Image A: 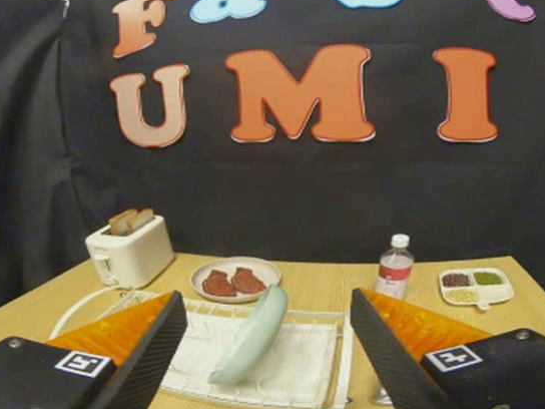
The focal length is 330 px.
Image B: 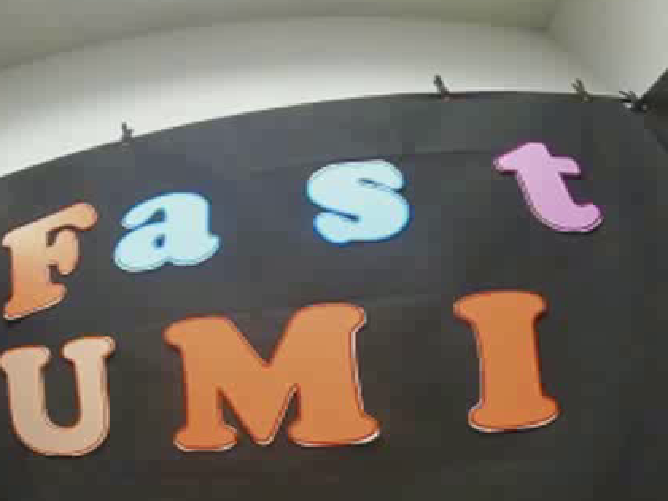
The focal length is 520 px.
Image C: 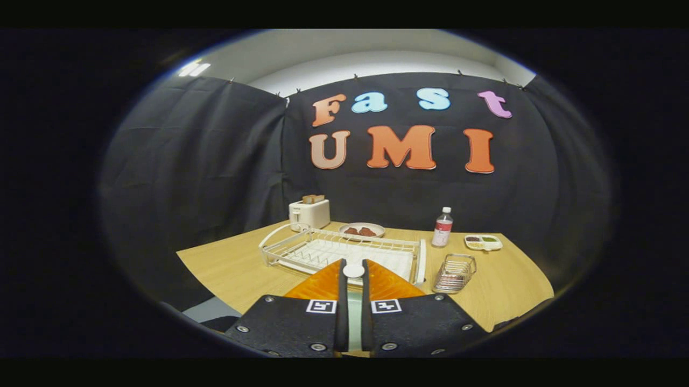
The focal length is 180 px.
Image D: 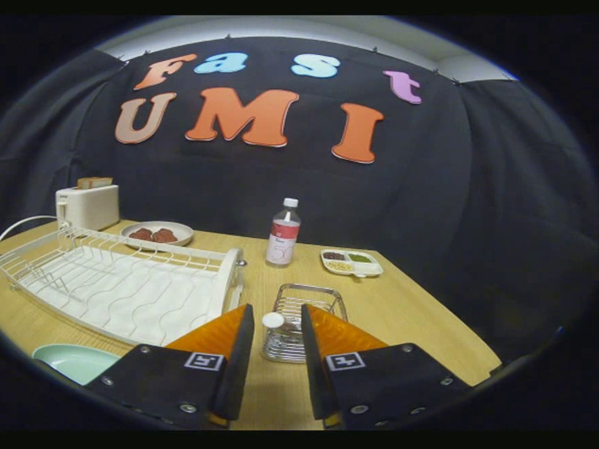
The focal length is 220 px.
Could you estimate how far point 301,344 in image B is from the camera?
83.9 centimetres
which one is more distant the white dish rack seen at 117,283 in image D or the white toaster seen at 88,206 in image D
The white toaster
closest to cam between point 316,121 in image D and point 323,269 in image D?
Point 323,269 in image D
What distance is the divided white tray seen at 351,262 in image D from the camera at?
59.7 centimetres
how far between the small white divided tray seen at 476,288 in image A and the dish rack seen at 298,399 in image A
46.8 centimetres
